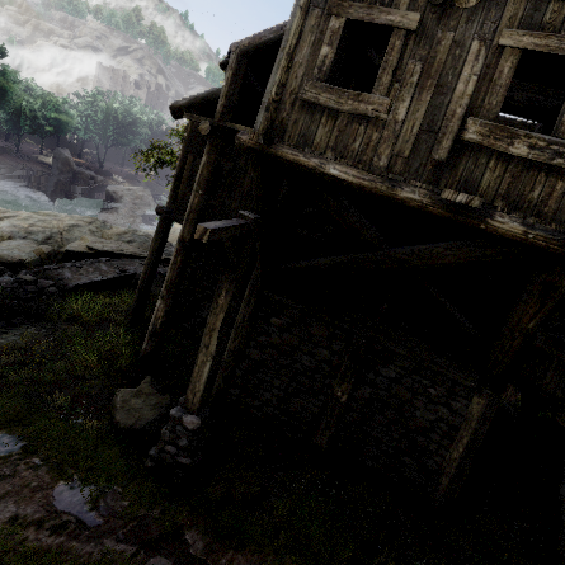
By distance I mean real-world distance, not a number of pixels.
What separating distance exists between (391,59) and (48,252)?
64.8ft

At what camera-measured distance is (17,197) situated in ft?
129

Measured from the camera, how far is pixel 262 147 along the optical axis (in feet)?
20.0

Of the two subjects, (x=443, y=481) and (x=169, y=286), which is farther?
(x=169, y=286)

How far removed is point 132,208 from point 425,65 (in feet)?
158

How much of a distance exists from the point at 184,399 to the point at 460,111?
6.17m

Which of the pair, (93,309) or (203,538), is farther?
(93,309)

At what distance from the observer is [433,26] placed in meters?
5.09

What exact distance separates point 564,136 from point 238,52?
652 cm

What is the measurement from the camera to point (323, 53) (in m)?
5.63

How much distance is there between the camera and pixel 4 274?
53.4ft

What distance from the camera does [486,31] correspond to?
487cm

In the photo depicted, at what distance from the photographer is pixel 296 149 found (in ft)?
19.6

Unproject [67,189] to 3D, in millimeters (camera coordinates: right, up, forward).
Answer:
(-26027, 11435, 49295)

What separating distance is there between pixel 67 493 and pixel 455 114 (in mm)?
7688

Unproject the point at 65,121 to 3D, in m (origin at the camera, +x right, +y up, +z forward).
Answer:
(-29.11, 21.81, 53.78)

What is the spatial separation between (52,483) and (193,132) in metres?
9.34

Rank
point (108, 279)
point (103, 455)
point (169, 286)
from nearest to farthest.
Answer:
point (103, 455)
point (169, 286)
point (108, 279)

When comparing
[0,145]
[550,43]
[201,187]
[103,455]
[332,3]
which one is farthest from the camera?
[0,145]

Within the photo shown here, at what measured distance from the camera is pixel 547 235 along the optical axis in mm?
4803

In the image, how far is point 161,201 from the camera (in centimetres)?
6558

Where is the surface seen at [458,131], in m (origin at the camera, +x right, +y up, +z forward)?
(2.32, 2.00, 5.14)

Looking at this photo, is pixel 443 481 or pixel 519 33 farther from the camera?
pixel 443 481
